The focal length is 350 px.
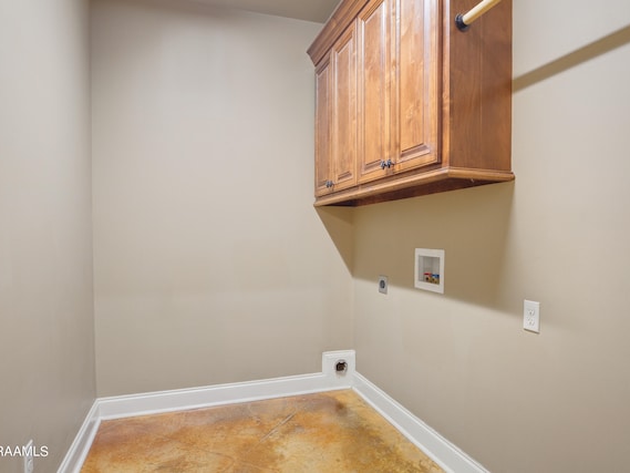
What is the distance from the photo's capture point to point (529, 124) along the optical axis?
1397 millimetres

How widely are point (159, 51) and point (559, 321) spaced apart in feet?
8.91

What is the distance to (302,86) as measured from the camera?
2.69 meters

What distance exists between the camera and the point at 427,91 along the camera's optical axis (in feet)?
4.61

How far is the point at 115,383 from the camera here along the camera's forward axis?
230 cm

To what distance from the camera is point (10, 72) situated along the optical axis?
3.87 ft

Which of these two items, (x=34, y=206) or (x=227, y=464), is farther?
(x=227, y=464)

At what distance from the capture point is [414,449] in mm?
1974

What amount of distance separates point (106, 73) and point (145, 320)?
1.67 metres

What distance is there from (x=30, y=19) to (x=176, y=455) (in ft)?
7.09

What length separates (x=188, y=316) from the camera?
245 centimetres

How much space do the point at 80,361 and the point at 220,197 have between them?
1.31m

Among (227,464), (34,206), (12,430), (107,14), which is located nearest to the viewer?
(12,430)

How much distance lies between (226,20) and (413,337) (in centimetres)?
250

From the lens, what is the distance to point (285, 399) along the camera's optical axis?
258 cm

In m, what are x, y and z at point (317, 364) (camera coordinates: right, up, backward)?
(0.01, -1.01, -2.74)

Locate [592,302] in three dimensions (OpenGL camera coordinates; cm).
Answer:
(93, -22, -120)

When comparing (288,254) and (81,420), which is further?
(288,254)

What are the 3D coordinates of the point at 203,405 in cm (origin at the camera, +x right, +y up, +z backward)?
(-79, -120, -244)

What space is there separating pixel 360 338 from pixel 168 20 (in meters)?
2.67

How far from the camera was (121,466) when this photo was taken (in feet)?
5.89

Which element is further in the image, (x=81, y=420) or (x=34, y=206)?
(x=81, y=420)

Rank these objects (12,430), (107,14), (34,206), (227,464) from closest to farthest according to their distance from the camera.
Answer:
(12,430) < (34,206) < (227,464) < (107,14)
